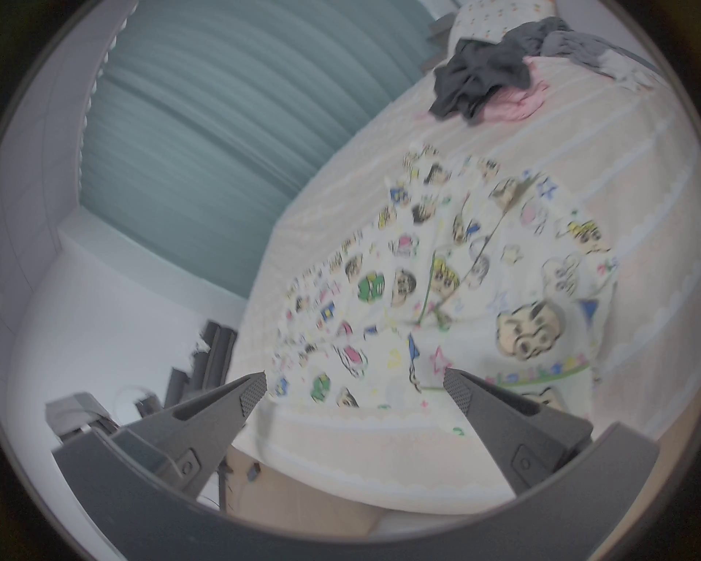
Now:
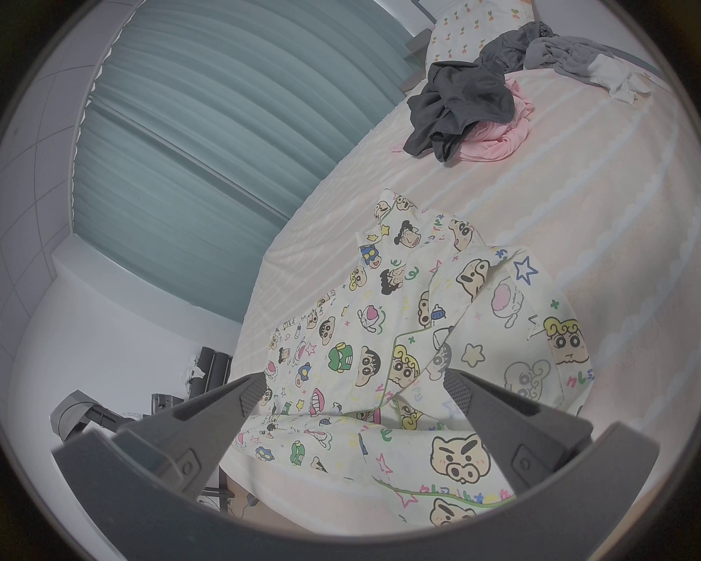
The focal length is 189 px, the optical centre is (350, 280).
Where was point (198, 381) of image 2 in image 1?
[202, 355]
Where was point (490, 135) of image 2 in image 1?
[511, 98]
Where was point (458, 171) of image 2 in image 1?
[481, 129]
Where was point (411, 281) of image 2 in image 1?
[444, 207]
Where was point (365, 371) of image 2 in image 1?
[401, 291]
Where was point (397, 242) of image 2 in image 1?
[426, 182]
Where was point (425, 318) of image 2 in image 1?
[459, 237]
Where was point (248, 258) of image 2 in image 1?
[257, 228]
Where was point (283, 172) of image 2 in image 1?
[298, 142]
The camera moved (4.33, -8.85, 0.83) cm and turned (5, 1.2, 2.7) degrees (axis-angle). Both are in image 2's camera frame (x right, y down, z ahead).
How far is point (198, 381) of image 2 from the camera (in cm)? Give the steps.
In image 1: (202, 355)
Lens distortion: too large to triangulate
Depth ≈ 150.5 cm
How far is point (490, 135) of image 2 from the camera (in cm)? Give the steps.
In image 1: (511, 98)
Lens distortion: too large to triangulate
Depth ≈ 20.8 cm
